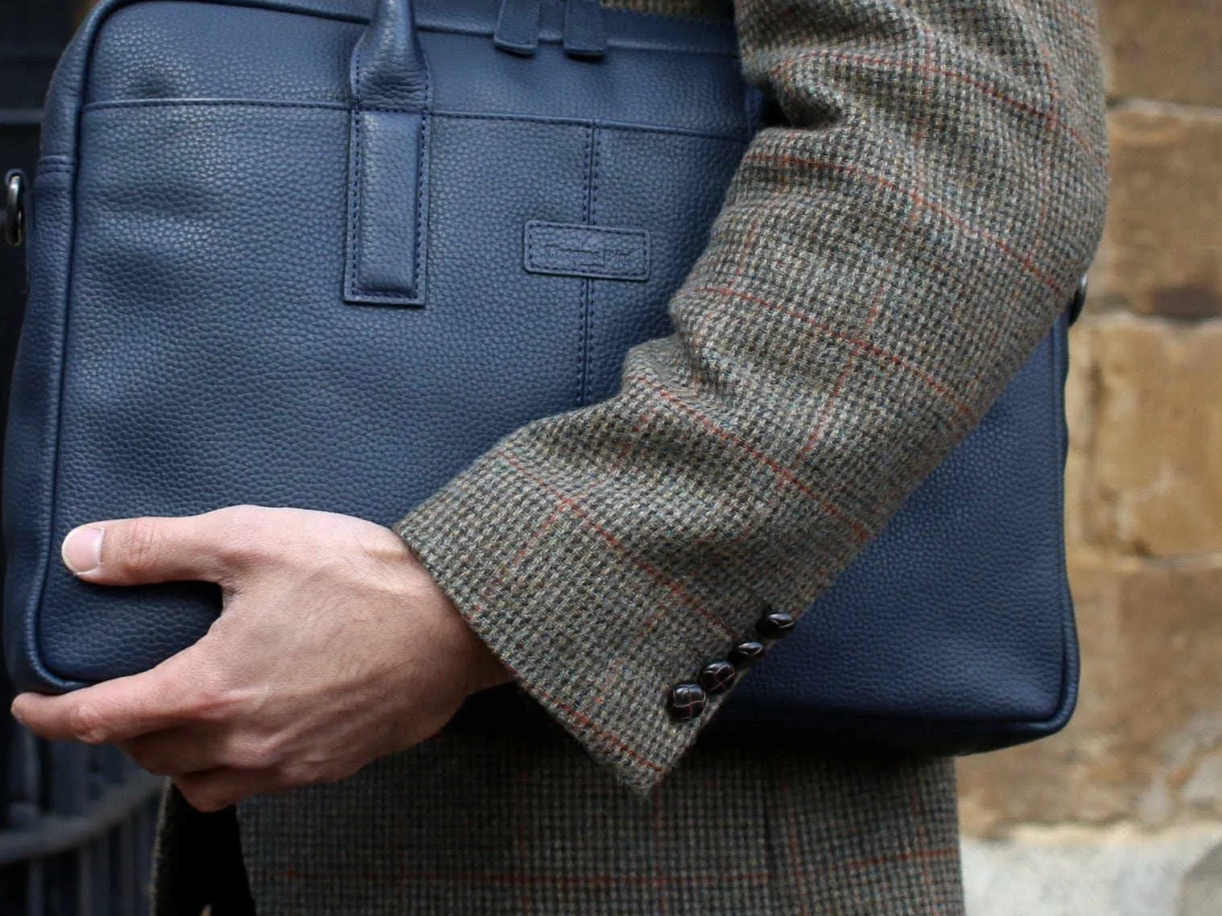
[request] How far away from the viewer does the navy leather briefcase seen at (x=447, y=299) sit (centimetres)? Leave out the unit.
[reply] 98.9
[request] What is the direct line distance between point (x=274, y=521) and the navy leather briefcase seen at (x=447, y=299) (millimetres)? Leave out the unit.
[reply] 106
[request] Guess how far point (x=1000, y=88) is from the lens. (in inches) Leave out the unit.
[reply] 37.8
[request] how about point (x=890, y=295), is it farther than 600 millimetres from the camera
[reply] yes
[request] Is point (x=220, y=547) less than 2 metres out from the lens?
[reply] yes
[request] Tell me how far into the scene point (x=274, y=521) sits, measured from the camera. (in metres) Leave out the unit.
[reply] 0.951
